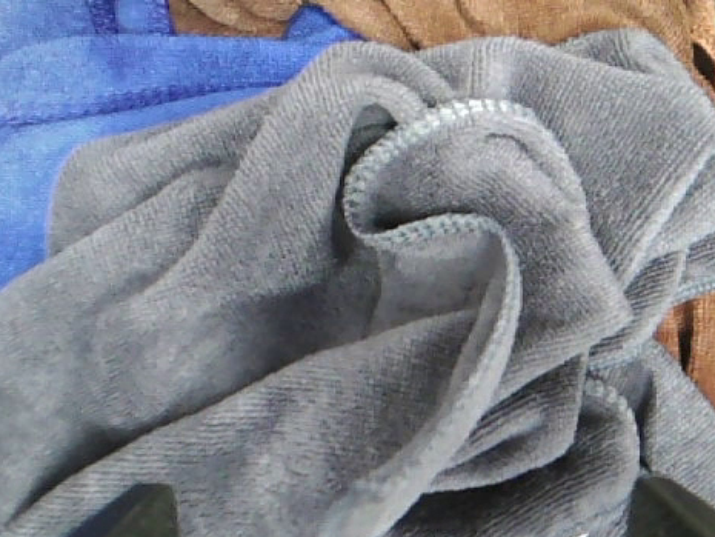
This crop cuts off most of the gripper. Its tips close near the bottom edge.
I want to know how far the crumpled charcoal towel at (374,340) is from the camera. [meters]
Answer: 0.175
Where is the crumpled charcoal towel at (374,340) vertically relative to where my hand is pointing, in the wrist camera image in meters? Positive means up.
Answer: 0.009
How far left or right of the fingertips is the crumpled charcoal towel at (374,340) in meters? Positive means right.
Answer: -0.005
